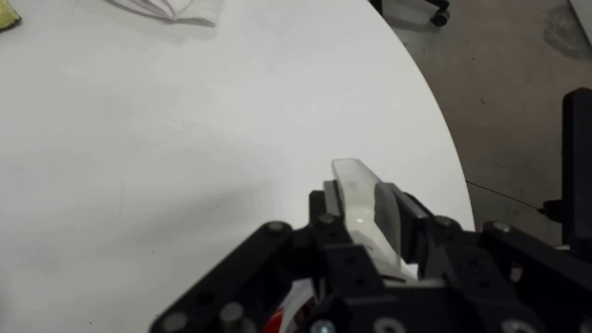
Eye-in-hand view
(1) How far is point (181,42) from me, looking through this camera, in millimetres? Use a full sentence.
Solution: Looking through the camera, point (181,42) is about 395 mm away.
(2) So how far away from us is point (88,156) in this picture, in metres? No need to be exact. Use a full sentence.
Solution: In camera coordinates, point (88,156) has a depth of 0.34 m.
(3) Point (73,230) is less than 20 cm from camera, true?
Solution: nope
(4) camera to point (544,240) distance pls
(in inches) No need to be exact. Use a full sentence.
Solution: The z-distance from the camera to point (544,240) is 53 in.
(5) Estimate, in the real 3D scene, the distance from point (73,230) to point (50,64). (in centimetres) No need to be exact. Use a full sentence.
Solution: Measured in 3D, the distance from point (73,230) to point (50,64) is 18 cm.
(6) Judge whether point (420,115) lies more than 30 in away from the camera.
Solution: nope
